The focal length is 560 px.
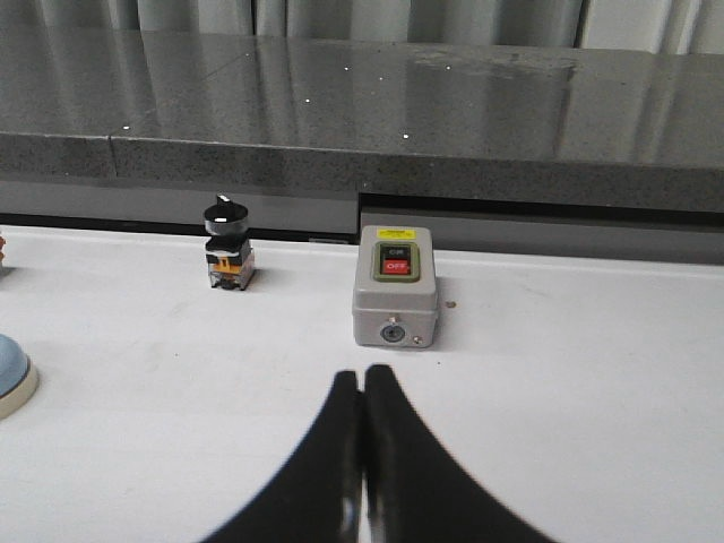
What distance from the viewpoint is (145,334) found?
16.11 inches

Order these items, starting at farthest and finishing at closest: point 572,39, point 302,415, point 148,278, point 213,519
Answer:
1. point 572,39
2. point 148,278
3. point 302,415
4. point 213,519

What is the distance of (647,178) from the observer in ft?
1.528

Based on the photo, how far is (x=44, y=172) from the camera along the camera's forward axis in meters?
0.515

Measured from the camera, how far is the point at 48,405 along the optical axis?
346 millimetres

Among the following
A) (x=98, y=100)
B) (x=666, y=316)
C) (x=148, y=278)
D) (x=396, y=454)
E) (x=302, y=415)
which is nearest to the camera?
(x=396, y=454)

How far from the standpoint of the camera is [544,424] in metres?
0.340

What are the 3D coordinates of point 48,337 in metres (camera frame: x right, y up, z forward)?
(-0.223, -0.057, 0.404)

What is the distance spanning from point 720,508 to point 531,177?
10.78 inches

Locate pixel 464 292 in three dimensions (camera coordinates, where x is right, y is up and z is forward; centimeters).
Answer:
(8.9, -2.8, 46.5)

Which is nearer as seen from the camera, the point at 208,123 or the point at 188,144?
the point at 188,144

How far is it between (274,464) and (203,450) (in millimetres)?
42

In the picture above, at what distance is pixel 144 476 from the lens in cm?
30.2

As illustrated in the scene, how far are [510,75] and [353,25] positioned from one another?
1.346ft

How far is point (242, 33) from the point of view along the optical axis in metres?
1.037

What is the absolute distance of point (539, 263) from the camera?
1.672 feet

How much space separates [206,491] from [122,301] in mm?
203

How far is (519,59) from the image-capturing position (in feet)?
2.897

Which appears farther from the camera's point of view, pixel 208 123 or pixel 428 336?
pixel 208 123

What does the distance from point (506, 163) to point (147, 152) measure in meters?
0.313

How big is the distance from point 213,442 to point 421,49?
805mm

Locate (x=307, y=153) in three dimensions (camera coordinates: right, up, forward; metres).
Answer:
(-0.044, 0.091, 0.484)

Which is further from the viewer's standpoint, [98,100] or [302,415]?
[98,100]
